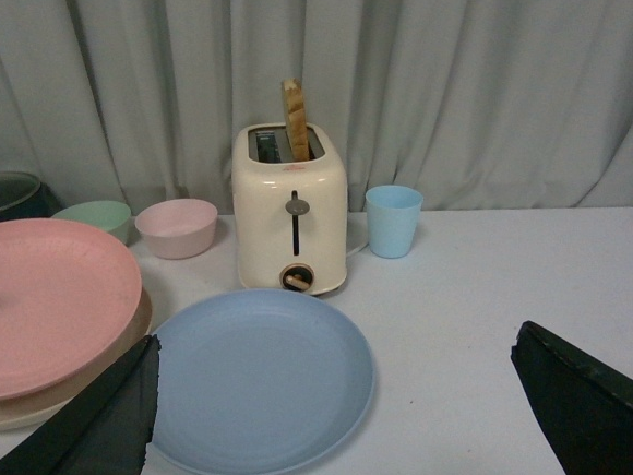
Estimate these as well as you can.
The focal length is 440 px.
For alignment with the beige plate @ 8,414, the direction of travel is left.
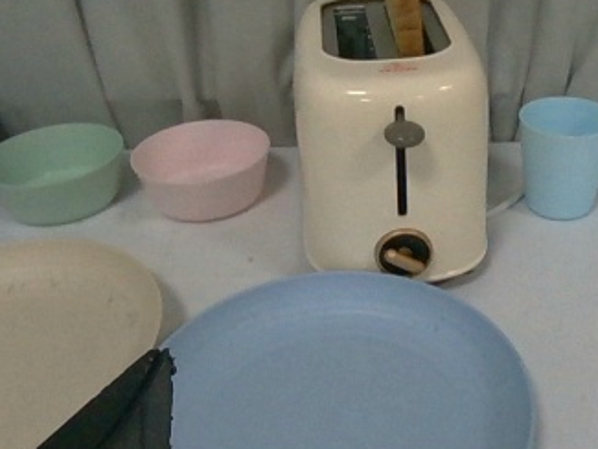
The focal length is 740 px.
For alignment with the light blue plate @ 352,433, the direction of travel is left.
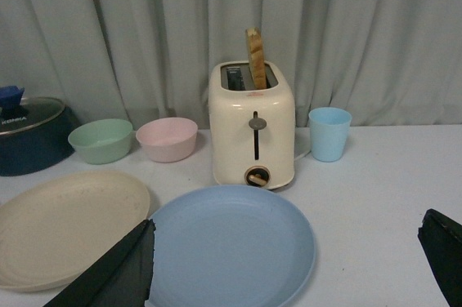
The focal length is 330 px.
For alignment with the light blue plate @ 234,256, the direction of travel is left.
